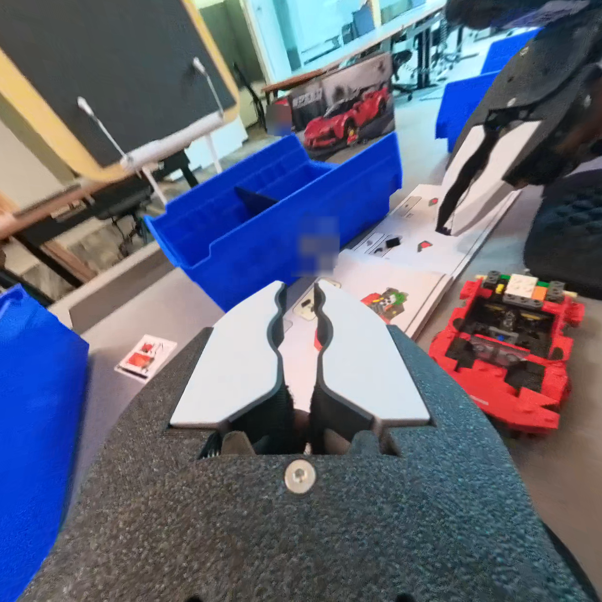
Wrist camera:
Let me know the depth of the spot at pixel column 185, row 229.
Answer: 0.396 m
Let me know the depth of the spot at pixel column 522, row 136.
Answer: 0.191 m
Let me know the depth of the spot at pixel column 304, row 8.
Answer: 4.079 m
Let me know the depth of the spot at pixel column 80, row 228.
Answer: 3.739 m
